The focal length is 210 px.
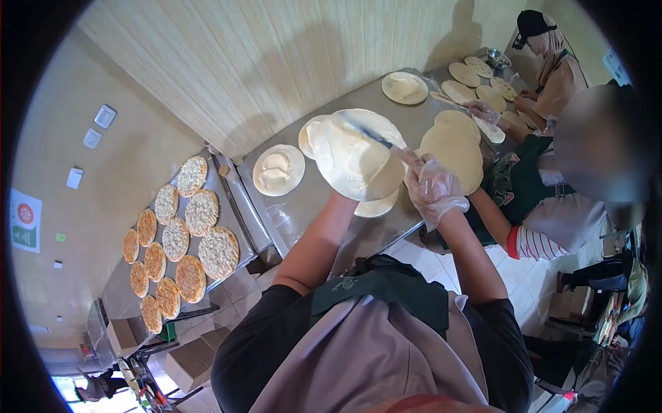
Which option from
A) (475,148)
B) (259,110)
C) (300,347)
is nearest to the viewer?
(300,347)

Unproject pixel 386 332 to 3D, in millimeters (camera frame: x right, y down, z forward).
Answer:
(55, 124, 199)

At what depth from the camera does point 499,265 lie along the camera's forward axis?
1146 mm

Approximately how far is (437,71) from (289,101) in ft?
3.016

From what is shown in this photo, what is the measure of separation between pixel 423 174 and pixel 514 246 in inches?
14.76

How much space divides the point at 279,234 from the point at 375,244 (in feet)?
1.467

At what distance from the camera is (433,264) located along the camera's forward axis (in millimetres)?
1278

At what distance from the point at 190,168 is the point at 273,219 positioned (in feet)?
1.638

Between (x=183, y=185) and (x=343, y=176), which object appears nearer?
(x=343, y=176)

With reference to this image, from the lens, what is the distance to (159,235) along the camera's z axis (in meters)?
0.755

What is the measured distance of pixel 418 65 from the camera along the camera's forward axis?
79.9 centimetres

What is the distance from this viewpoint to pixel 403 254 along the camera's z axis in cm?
135.2

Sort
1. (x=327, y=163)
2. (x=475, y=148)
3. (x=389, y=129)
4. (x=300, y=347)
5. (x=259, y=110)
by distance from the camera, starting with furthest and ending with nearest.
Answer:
(x=259, y=110) → (x=475, y=148) → (x=389, y=129) → (x=327, y=163) → (x=300, y=347)

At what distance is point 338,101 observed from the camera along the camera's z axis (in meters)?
0.798

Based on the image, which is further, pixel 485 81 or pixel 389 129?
pixel 485 81

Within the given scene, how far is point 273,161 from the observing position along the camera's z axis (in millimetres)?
723

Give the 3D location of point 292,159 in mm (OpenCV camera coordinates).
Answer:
(-152, -209, 729)

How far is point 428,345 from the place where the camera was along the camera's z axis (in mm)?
178

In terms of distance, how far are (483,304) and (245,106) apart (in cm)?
81.7

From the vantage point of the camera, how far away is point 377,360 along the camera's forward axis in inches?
6.70

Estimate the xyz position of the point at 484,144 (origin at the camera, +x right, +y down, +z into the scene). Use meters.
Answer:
(0.589, -0.288, 0.650)

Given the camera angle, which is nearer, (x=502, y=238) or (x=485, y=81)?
(x=502, y=238)

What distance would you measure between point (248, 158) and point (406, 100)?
0.679 metres
